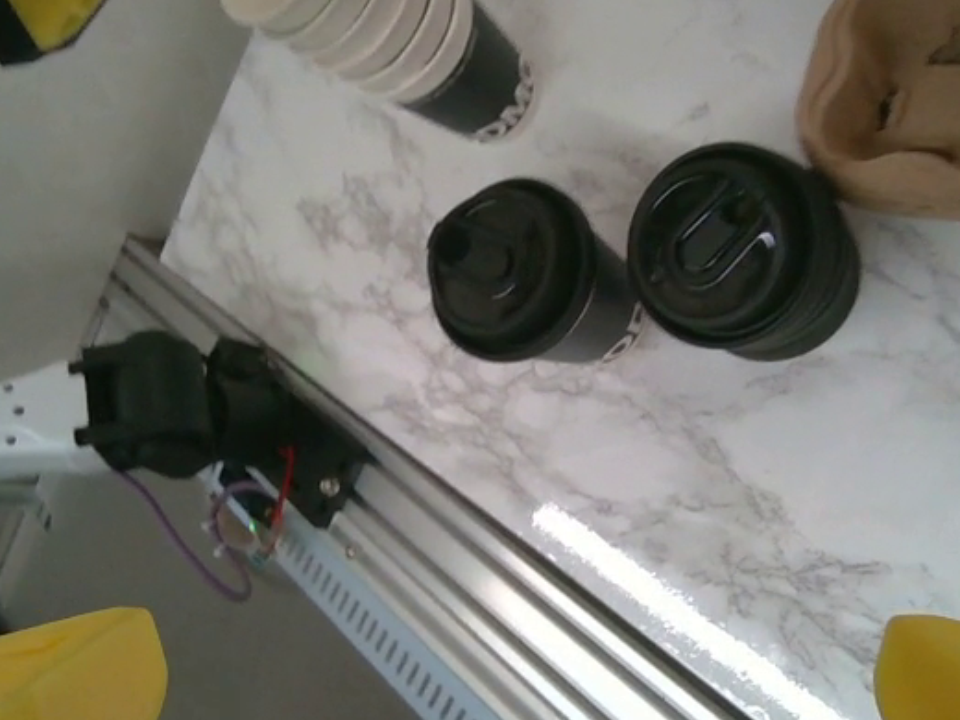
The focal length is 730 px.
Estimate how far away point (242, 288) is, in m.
0.629
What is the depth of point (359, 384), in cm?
53.8
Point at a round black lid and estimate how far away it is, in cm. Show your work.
Location: (719, 231)
Endpoints: (651, 311), (784, 178)
Span in the image = √((784 - 651)² + (311 - 178)²) = 188 px
Physical span ≈ 7.7 cm
Depth = focal length × physical span / span in the image = 730 × 7.7 / 188 = 29.9 cm
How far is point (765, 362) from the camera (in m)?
0.382
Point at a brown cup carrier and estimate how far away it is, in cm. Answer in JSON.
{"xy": [955, 67], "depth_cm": 32.4}
